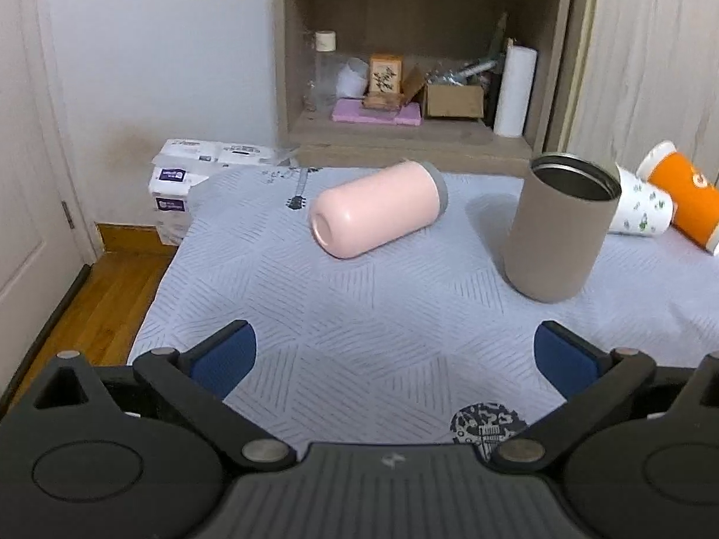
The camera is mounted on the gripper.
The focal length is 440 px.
open gripper how much for the pink cup at (377, 208), in millimetres? Leave out the unit.
59

Give me the depth of the taupe metal-lined cup at (557, 228). Measure in millimetres. Leave out the unit.
295

Depth reading at the orange cup at (688, 203), in millimetres? Leave out the unit.
411

How far is the pink cup at (377, 208) from the taupe metal-lined cup at (557, 228), in millimetres? Leave out the unit.
143

Find the depth of the cloth-covered table at (385, 317). Measure in millimetres. Leave out the unit.
313

